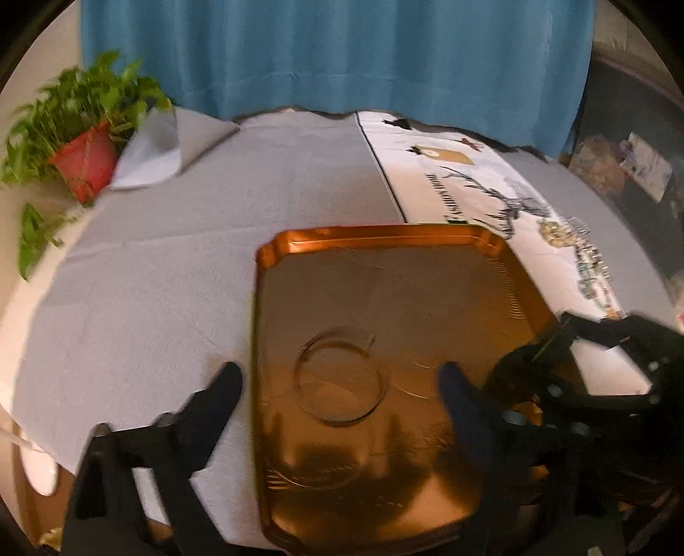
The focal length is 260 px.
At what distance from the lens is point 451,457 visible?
0.13 meters

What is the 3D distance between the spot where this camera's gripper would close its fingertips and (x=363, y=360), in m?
0.05

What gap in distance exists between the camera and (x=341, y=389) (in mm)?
163

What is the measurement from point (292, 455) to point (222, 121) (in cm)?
55.7

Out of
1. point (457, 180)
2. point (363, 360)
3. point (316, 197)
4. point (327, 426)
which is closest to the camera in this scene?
point (327, 426)

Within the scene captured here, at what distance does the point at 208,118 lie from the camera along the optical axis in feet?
1.23

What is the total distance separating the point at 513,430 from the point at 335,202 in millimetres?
277

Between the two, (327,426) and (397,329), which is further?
(397,329)

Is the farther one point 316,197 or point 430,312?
point 316,197

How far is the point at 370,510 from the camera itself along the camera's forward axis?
0.377 ft

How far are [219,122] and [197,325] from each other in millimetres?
434

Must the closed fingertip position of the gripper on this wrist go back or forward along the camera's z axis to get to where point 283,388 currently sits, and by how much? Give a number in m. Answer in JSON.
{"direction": "forward", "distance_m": 0.031}

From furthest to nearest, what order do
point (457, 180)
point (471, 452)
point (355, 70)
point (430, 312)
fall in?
point (355, 70), point (457, 180), point (430, 312), point (471, 452)

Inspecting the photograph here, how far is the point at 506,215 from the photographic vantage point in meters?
0.30

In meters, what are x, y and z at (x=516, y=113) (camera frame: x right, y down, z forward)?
(0.395, -0.397, 0.389)

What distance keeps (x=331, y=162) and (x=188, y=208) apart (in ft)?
0.70

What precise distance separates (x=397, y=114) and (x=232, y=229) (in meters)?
0.49

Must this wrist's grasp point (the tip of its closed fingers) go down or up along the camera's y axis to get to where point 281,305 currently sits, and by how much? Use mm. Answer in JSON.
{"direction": "up", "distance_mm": 23}

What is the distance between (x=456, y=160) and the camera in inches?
15.83

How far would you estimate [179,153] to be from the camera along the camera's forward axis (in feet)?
1.07

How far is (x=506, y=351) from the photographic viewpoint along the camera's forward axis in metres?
0.18

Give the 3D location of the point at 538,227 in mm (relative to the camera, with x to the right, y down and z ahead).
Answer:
(289, -92, 295)

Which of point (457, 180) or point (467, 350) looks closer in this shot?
point (467, 350)

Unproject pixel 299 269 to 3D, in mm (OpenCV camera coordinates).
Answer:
(-36, -18, 226)

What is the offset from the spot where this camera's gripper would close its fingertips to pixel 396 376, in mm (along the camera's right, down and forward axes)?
(39, 24, 39)

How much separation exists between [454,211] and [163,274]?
1.099 feet

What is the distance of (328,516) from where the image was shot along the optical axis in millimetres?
113
